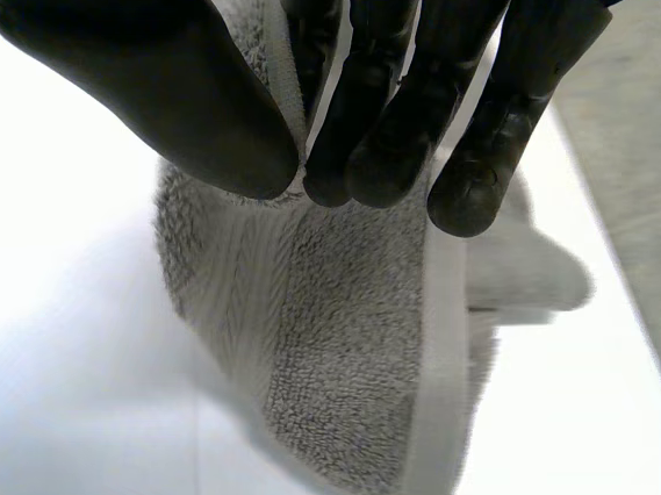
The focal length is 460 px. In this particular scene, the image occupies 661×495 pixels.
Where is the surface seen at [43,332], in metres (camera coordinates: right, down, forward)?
(-0.168, 0.050, 0.263)

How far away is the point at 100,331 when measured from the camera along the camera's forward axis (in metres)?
0.276

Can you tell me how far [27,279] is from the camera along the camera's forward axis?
0.269m

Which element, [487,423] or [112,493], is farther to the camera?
[487,423]

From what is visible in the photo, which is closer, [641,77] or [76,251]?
[76,251]

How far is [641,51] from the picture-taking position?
0.581m

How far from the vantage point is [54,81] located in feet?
1.031

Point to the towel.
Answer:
[336, 348]

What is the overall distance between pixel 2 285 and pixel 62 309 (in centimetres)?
3.6

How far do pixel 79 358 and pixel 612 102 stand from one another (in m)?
0.668

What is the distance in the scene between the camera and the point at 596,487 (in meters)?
0.401

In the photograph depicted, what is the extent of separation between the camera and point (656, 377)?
1.659 feet

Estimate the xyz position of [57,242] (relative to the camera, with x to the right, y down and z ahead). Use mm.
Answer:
(-172, -3, 282)

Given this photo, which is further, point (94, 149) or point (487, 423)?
point (487, 423)

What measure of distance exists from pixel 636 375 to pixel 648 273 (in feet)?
0.422

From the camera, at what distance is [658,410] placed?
48.2 cm

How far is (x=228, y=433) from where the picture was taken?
11.32 inches

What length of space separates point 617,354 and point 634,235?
0.162 metres
